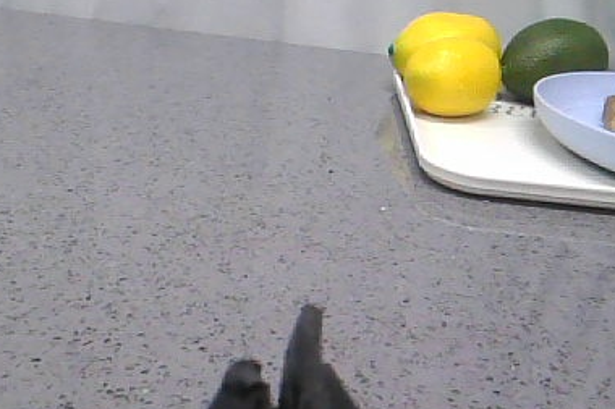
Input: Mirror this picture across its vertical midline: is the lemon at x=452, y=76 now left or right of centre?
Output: left
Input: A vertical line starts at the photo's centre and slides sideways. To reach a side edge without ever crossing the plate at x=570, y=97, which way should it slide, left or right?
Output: left
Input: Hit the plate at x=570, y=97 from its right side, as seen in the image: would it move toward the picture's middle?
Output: yes
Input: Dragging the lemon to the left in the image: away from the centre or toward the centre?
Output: toward the centre
